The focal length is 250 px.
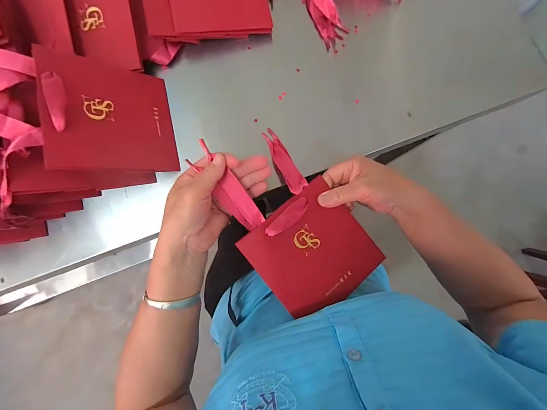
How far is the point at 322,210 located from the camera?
31.3cm

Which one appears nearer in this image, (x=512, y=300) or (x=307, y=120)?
(x=512, y=300)

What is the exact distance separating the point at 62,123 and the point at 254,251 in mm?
241

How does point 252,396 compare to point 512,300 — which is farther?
point 512,300

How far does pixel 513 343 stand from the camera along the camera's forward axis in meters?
0.228

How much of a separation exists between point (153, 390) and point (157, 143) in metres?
0.289

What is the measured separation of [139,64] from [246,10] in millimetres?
173

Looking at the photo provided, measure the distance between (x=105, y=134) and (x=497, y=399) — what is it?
428 mm

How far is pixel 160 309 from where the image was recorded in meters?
0.270

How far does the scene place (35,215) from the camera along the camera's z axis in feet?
0.993

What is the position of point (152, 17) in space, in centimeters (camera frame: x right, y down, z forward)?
(-16.8, -26.0, 34.6)

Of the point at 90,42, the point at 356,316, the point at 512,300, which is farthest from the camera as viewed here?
the point at 90,42

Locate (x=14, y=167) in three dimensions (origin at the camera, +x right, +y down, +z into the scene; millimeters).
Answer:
(-261, -38, 252)

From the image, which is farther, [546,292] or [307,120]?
[546,292]

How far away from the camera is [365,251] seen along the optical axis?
0.321 metres

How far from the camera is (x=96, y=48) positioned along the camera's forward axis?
1.073 ft

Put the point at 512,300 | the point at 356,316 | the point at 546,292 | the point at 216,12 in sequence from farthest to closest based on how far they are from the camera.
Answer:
the point at 546,292, the point at 216,12, the point at 512,300, the point at 356,316

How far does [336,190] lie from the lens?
31.0 cm

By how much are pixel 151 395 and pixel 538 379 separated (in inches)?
13.54

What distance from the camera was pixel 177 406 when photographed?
0.299 meters

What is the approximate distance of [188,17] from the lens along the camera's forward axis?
351mm

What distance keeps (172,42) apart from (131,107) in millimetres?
119

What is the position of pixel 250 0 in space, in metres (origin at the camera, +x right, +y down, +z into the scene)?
(-0.034, -0.302, 0.369)
